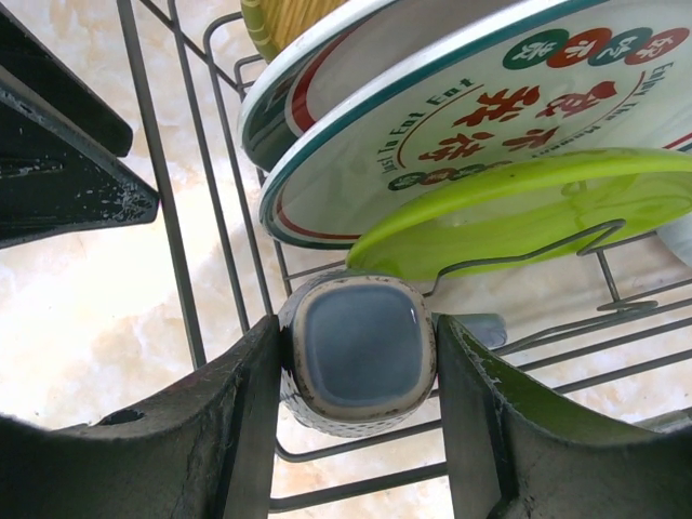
Distance of the white plate at (530, 87) from the lens in cm? Tell me briefly. Measured from the camera, the white plate at (530, 87) is 15.4 cm away.
Based on this wrist cam shot, is the white plate at (530, 87) left of where the TCP is now? (yes/no) no
Under 8 cm from my fingertips to the lime-green plate at (607, 194)? (yes/no) no
